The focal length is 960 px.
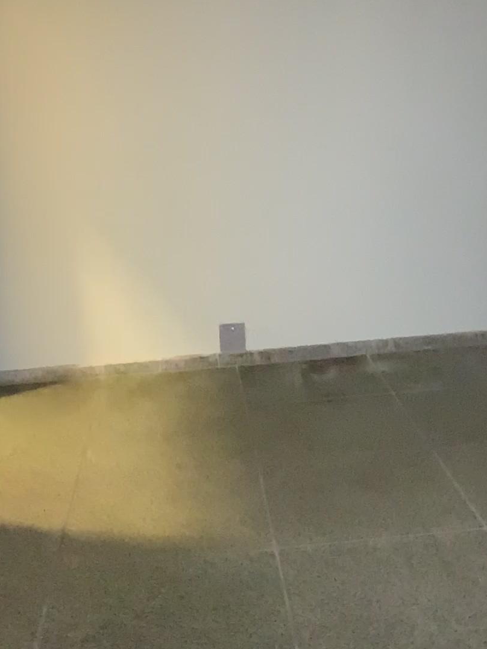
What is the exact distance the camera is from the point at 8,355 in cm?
491

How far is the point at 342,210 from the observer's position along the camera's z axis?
190 inches

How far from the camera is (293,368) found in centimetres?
483

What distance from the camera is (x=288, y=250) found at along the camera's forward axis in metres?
4.88

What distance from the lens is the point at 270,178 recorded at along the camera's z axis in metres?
4.78

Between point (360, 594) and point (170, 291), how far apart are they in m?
2.44

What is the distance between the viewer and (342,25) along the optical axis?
15.1ft

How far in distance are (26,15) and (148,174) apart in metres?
0.93

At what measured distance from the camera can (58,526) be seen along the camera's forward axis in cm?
329

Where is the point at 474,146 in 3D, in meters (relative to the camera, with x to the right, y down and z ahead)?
(1.18, -0.91, 4.80)

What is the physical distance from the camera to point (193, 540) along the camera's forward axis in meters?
3.15

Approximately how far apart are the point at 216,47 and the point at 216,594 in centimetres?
278

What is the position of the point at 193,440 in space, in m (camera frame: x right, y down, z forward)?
(-0.21, 0.48, 4.00)

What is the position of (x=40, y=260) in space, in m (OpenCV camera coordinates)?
(-1.01, -0.32, 4.80)

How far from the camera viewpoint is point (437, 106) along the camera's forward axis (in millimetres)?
4742

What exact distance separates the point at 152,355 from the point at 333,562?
2230mm
